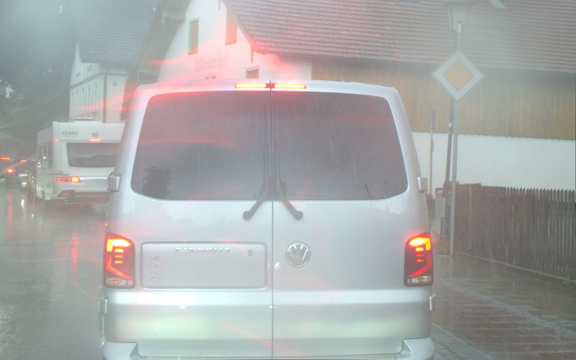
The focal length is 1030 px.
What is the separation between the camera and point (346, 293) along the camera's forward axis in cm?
532

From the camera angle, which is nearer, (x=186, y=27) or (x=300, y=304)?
(x=300, y=304)

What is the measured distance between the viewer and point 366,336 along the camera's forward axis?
5.26 meters

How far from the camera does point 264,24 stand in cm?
3250

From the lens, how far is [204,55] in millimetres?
39104

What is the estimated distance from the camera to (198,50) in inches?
1560

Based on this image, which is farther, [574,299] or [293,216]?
[574,299]

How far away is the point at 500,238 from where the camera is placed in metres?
14.3

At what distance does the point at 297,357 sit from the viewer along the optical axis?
5.25m

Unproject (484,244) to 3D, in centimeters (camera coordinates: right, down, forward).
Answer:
(285, 97, 1476)

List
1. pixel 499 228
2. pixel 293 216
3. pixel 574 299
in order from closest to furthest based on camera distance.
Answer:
1. pixel 293 216
2. pixel 574 299
3. pixel 499 228

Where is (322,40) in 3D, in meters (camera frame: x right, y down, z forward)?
(1.16, -4.26, 32.56)

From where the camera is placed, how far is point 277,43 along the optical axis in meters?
31.6

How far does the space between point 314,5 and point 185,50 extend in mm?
8057

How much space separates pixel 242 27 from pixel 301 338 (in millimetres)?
31159

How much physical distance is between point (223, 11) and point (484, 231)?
23764 millimetres

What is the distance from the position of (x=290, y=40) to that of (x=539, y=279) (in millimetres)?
20374

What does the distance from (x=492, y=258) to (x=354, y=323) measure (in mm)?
9523

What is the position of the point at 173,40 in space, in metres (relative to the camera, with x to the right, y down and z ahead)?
(-4.55, -5.44, 41.50)

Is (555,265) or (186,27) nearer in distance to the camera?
(555,265)

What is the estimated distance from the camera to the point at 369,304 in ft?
17.4

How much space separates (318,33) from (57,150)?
9.50 m

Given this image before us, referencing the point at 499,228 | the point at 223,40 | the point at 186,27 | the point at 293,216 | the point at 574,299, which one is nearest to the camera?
the point at 293,216
